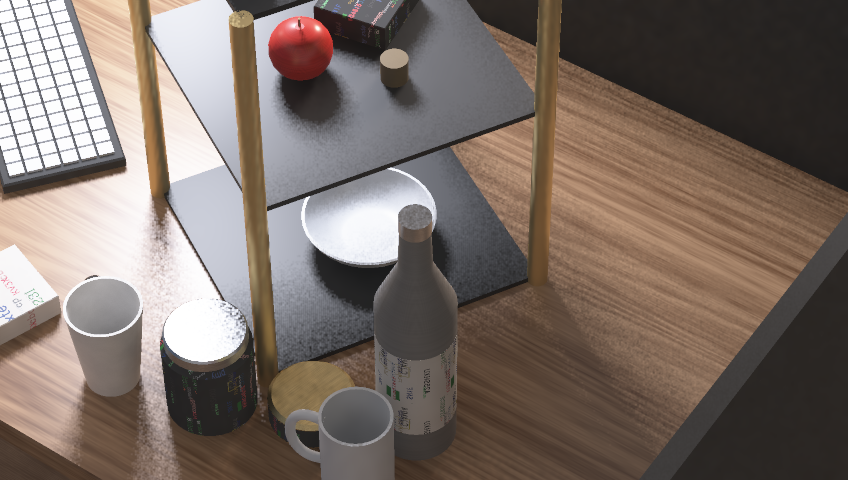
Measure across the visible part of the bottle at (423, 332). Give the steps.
Actual size ≈ 7.5 cm
Edge pixels: (374, 332), (457, 332)
Size in the image = 457 - 374 = 83 px
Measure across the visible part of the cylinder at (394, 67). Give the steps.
Actual size ≈ 3.6 cm
Edge pixels: (394, 49), (394, 87)
Size in the image = 87 - 49 = 38 px
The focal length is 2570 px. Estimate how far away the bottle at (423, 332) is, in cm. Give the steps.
Depth = focal length × actual size / size in the image = 2570 × 7.5 / 83 = 232.2 cm
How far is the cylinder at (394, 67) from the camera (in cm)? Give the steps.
Depth = focal length × actual size / size in the image = 2570 × 3.6 / 38 = 243.5 cm
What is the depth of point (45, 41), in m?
2.79
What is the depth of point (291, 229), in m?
2.62
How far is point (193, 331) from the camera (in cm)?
239.3
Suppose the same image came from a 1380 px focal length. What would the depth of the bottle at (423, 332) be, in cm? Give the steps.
Depth = focal length × actual size / size in the image = 1380 × 7.5 / 83 = 124.7 cm
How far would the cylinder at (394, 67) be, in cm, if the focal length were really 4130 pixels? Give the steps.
Depth = focal length × actual size / size in the image = 4130 × 3.6 / 38 = 391.3 cm
